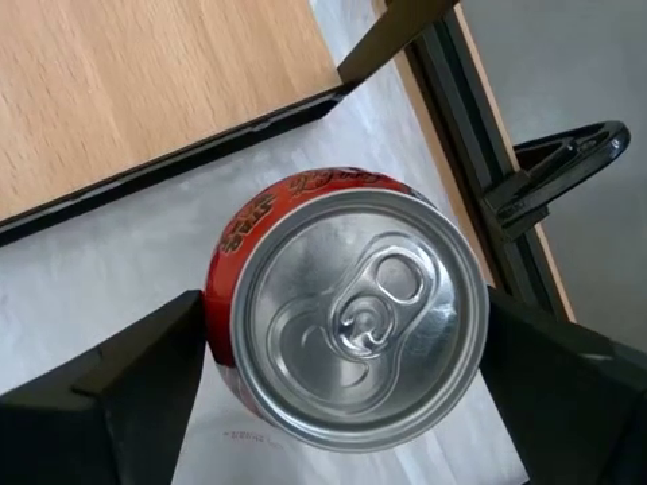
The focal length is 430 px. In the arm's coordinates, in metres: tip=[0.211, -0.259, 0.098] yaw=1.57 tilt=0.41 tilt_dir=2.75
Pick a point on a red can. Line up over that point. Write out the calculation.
Red can: pixel (344, 317)
Spot straight below the gripper: (337, 315)
Error right in the picture ≈ -0.003 m
Error up in the picture ≈ 0.002 m
Picture right, in the arm's axes = (cos(yaw), sin(yaw)) = (cos(1.57), sin(1.57)) = (0.001, 1.000)
Picture up, in the arm's axes = (-sin(yaw), cos(yaw)) = (-1.000, 0.001)
Move = error right × picture right + error up × picture up = -0.003 × (0.001, 1.000) + 0.002 × (-1.000, 0.001) = (-0.002, -0.003) m
Target = tip + move = (0.211, -0.259) + (-0.002, -0.003) = (0.209, -0.262) m
Distance to move = √((-0.002)² + (-0.003)²) = 0.004 m
Lined up already (within 0.02 m)? 0.004 < 0.02, so yes
